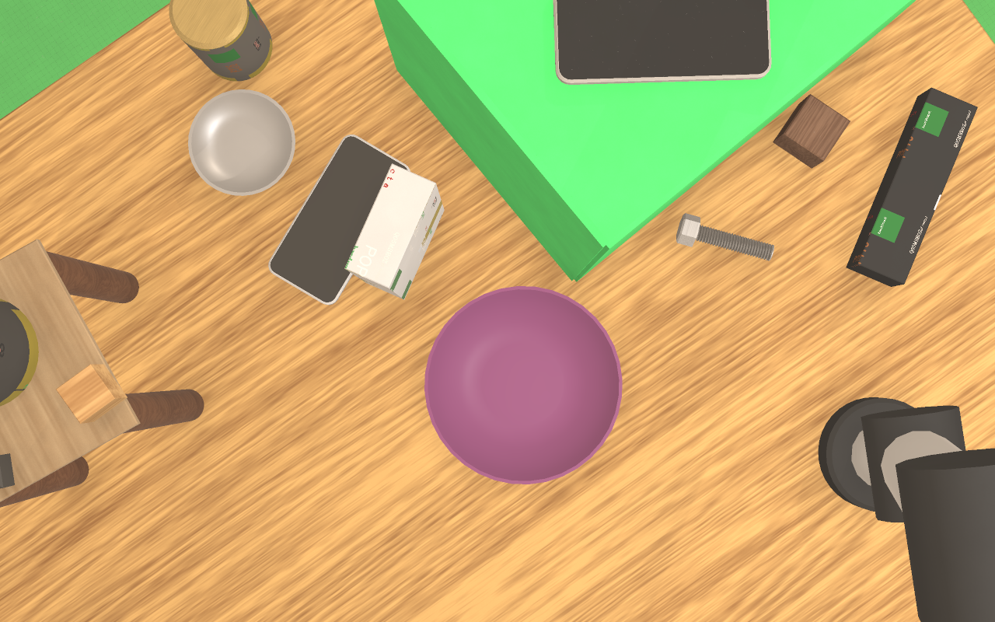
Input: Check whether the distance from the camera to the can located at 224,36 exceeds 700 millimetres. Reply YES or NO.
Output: YES.
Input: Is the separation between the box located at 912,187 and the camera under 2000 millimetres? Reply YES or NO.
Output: YES.
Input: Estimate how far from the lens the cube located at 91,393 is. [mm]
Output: Approximately 852 millimetres.
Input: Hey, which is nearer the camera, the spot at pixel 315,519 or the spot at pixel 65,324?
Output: The spot at pixel 65,324.
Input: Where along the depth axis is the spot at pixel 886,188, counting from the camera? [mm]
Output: Approximately 1092 millimetres.
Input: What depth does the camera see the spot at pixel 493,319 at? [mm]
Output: Approximately 1099 millimetres.
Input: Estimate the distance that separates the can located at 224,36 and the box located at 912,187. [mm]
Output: Approximately 619 millimetres.
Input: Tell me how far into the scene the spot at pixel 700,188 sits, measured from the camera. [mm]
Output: Approximately 1119 millimetres.
